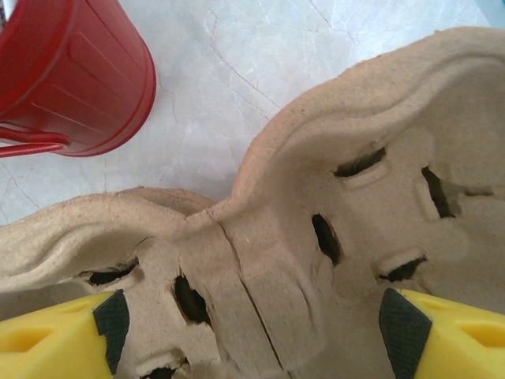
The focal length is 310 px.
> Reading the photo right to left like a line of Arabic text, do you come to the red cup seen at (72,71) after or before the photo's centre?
After
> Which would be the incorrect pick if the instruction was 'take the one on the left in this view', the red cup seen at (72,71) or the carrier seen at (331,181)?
The carrier
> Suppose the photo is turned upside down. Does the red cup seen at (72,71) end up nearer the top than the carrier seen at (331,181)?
No
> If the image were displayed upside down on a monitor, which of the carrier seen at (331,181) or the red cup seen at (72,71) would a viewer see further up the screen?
The carrier
